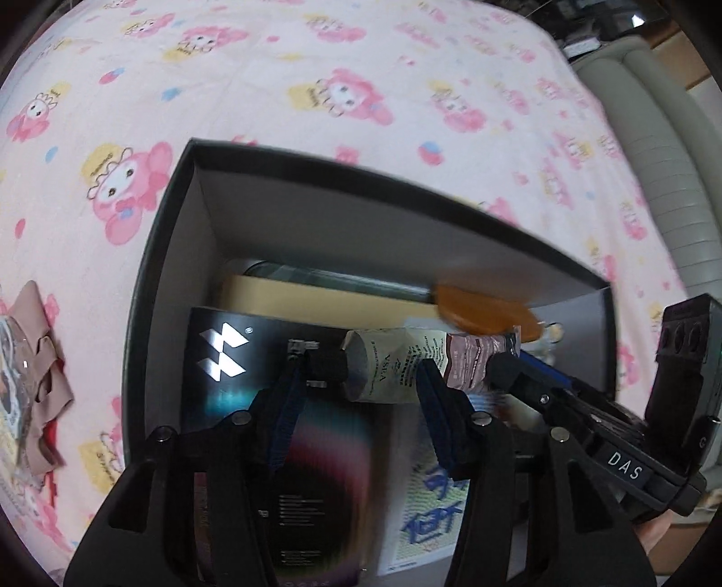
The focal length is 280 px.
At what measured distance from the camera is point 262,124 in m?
0.177

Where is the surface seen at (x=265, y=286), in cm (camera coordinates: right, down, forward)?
(-5.4, -0.5, 15.1)

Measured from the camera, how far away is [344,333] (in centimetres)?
14.0

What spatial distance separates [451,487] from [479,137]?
34.5 cm

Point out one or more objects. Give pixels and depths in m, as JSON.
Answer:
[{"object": "white logo", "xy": [226, 364], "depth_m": 0.118}, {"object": "amber wooden comb", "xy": [488, 312], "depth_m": 0.193}, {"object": "pink cartoon-print bedsheet", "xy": [316, 90], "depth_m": 0.200}, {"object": "dark open cardboard box", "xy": [181, 253], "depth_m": 0.086}, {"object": "squeezed cream-and-mauve tube", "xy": [397, 366], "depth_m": 0.121}]

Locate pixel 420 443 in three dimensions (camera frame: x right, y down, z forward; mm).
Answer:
(36, 87, 146)

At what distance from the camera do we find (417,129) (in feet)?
0.763

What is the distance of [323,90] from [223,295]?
20.2 cm

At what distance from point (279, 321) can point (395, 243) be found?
0.067 metres

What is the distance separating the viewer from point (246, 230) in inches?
4.75

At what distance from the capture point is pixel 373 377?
11.8 centimetres

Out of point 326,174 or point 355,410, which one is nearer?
point 326,174

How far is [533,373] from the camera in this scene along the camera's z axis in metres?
0.117

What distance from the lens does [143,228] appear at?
0.449 ft

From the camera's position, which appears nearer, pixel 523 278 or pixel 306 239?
pixel 306 239

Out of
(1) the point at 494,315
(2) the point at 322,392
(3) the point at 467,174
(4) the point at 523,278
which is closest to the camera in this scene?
(2) the point at 322,392

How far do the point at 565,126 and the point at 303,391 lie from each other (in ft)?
2.011

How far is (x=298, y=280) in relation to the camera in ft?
0.552
